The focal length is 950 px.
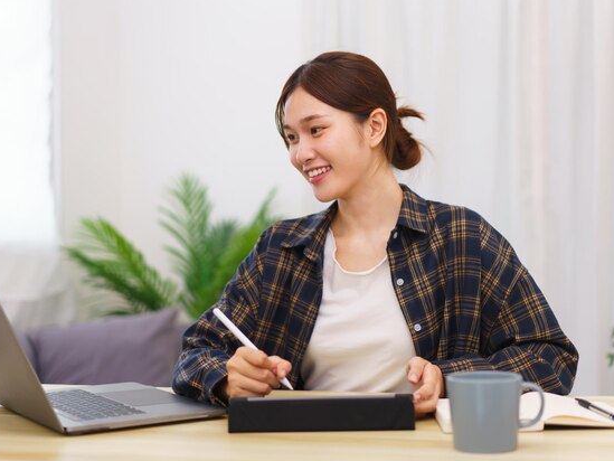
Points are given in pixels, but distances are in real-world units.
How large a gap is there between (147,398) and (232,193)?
7.83 ft

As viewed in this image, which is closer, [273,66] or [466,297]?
[466,297]

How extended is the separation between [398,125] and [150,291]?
5.96 ft

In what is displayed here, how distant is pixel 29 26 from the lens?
348 cm

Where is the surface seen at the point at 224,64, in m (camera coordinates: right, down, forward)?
(-0.34, -0.69, 3.94)

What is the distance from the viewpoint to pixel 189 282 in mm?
3661

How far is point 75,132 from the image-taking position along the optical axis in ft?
12.6

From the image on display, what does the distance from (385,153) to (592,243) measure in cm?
171

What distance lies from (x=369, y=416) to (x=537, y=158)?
2343 millimetres

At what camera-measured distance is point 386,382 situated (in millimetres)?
1852

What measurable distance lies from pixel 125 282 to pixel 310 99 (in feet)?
6.26

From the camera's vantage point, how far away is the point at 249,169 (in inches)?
154

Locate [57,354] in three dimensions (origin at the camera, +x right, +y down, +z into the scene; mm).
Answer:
(-857, 424, 3251)

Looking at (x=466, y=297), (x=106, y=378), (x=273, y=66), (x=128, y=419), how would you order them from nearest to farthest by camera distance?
(x=128, y=419) < (x=466, y=297) < (x=106, y=378) < (x=273, y=66)

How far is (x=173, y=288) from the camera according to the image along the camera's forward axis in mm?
3752

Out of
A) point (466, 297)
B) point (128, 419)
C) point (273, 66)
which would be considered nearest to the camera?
point (128, 419)

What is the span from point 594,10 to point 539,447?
2604mm

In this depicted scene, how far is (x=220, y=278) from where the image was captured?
3517 millimetres

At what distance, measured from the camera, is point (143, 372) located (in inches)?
129

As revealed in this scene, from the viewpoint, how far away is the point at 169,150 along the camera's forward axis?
4.01 metres

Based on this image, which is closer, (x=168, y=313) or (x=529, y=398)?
(x=529, y=398)

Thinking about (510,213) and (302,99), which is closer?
(302,99)

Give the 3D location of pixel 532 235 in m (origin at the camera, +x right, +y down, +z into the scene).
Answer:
(0.83, 0.02, 3.50)
